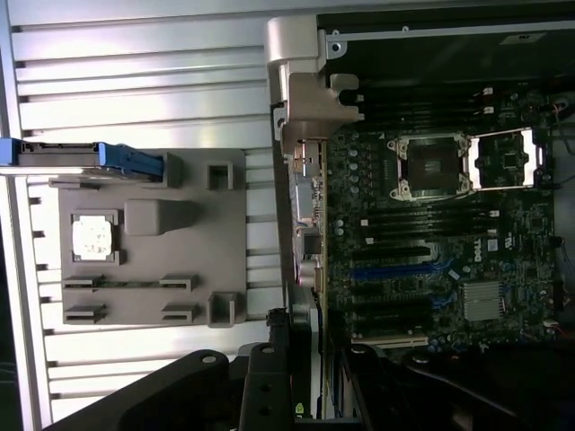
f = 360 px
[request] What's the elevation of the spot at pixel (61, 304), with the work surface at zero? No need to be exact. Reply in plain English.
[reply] Its height is 0 cm.
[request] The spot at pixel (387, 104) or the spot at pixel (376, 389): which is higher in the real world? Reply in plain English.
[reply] The spot at pixel (376, 389) is higher.
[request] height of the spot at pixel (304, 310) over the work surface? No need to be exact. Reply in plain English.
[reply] It's 27 cm up.
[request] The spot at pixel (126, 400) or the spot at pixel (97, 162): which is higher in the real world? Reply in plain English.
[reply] It's the spot at pixel (126, 400).
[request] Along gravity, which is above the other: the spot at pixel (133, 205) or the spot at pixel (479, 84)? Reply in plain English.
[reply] It's the spot at pixel (133, 205).
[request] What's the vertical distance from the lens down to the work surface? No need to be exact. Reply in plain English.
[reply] The camera is at 42 cm.
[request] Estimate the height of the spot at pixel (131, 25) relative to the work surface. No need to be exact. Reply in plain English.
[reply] It's 0 cm up.
